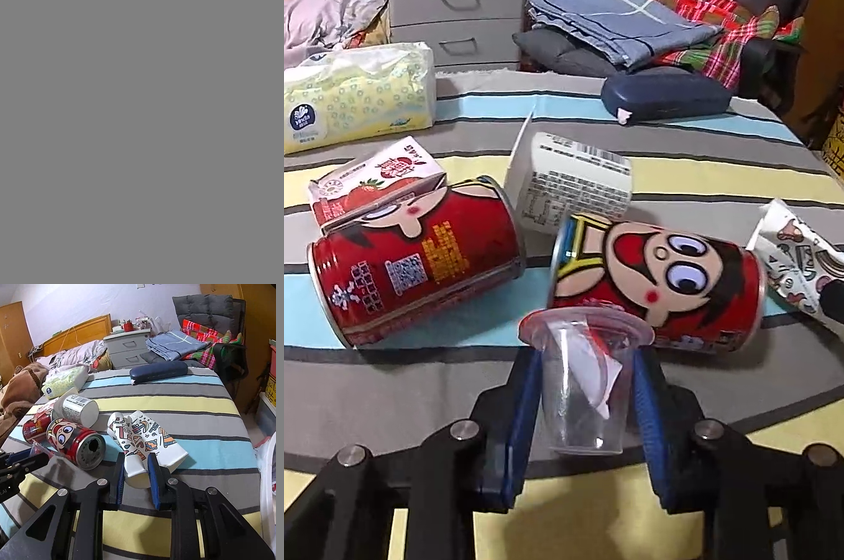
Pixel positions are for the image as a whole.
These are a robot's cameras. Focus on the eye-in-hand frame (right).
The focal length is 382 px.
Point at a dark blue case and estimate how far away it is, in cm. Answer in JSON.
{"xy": [665, 99], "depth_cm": 31.4}
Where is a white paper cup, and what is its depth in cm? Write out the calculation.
Position in the image: (574, 186)
Edges: (508, 170), (626, 209)
Span in pixels = sqrt((626 - 508)^2 + (209 - 170)^2) = 124 px
Real span ≈ 5.7 cm
Distance from the camera = focal length * real span / span in pixels = 382 * 5.7 / 124 = 17.6 cm
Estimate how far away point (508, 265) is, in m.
0.15
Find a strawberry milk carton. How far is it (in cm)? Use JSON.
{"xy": [375, 182], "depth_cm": 16.7}
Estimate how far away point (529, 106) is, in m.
0.31
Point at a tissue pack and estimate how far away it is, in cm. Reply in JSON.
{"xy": [354, 106], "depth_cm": 22.0}
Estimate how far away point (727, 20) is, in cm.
63.9
